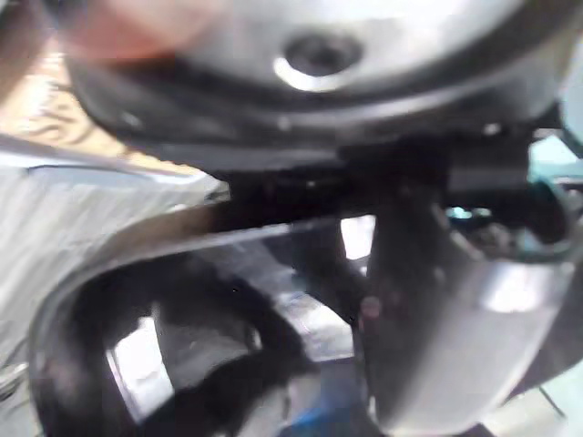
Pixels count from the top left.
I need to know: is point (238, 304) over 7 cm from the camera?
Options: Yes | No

Yes

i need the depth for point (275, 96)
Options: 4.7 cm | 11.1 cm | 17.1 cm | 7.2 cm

4.7 cm

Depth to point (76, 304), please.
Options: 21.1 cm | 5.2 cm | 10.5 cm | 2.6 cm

10.5 cm

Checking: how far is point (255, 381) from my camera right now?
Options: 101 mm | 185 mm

101 mm

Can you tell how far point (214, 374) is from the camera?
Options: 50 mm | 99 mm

99 mm

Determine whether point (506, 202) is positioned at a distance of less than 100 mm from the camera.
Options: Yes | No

Yes

